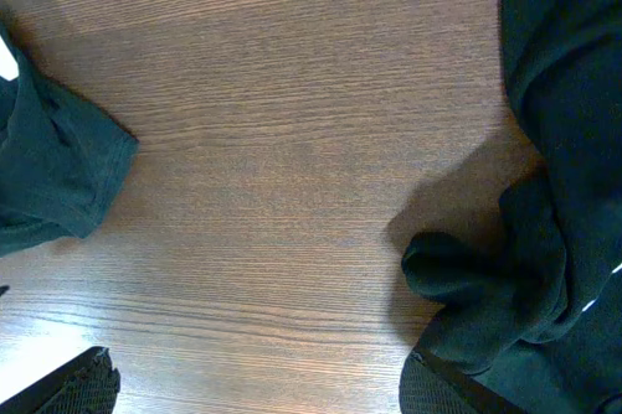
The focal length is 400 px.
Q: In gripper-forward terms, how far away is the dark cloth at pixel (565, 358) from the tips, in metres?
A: 0.147m.
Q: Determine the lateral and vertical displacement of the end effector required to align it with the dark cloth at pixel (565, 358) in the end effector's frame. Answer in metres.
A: Right by 0.218m and down by 0.135m.
